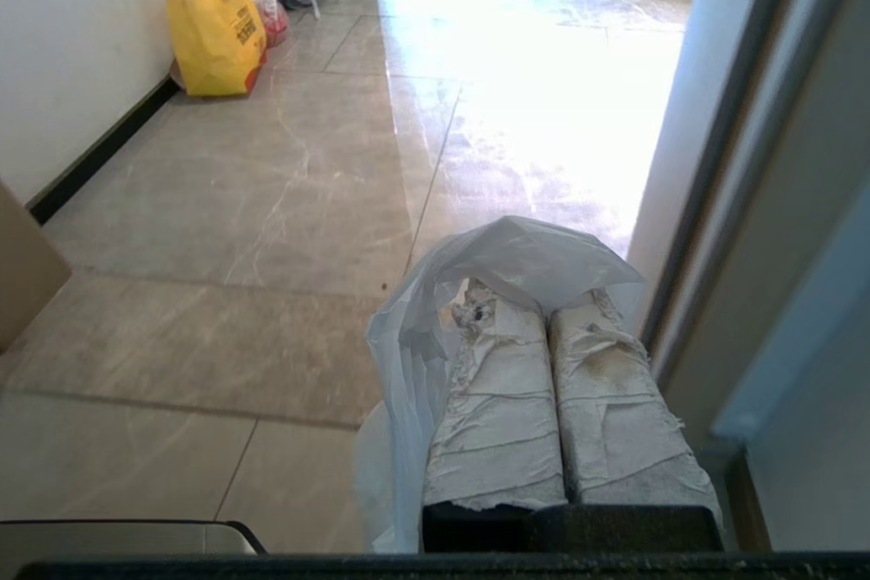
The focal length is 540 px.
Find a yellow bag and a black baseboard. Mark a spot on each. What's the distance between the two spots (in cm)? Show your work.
Yellow bag: pixel (215, 23), depth ≈ 133.3 cm
Black baseboard: pixel (96, 157), depth ≈ 124.5 cm
Offset in the image plane ≈ 42.2 cm
Depth offset = 133.3 − 124.5 = 8.8 cm
Distance = √(offset in the image plane² + depth offset²) = √(42.2² + 8.8²) = 43.1 cm
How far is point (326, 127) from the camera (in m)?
1.369
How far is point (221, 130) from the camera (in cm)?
136.0
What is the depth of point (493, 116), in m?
1.412
